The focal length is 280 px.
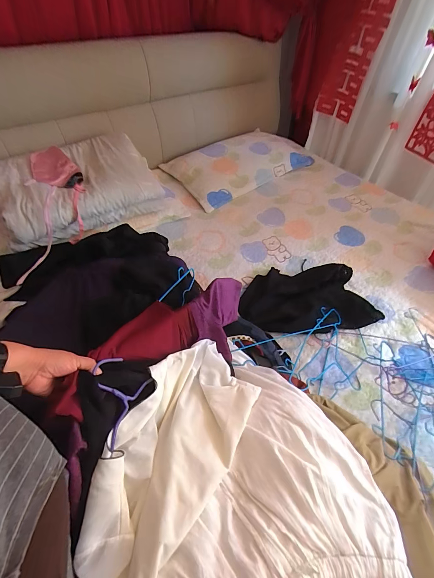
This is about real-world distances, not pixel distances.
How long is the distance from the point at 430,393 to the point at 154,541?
770 millimetres

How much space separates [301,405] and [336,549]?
0.230 meters

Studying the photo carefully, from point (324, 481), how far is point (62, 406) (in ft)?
1.554

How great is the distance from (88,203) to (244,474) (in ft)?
3.268

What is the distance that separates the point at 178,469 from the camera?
20.20 inches

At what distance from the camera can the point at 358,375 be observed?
0.829 meters

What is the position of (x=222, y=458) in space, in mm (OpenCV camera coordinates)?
(11, 326, 545)

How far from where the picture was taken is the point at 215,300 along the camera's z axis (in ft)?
2.247

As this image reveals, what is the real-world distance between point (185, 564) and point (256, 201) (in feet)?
4.391

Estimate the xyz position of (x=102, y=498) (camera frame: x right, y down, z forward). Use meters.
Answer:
(-0.184, 0.340, 0.459)

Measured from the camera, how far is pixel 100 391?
0.483m

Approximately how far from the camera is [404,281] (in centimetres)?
108.0

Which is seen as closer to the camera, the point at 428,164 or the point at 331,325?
the point at 331,325

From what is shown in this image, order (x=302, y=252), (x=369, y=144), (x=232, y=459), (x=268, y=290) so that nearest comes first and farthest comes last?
(x=232, y=459) < (x=268, y=290) < (x=302, y=252) < (x=369, y=144)

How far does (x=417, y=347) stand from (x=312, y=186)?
0.969 metres

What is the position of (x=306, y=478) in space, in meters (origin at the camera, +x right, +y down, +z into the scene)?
(0.162, 0.345, 0.515)

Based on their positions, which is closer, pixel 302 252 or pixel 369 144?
pixel 302 252

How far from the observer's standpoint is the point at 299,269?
1.121m

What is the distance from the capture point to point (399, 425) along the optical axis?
74.2cm

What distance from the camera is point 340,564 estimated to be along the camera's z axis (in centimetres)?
45.1

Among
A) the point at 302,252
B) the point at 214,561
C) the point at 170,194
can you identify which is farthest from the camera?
the point at 170,194

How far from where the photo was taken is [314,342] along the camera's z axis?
89.6cm
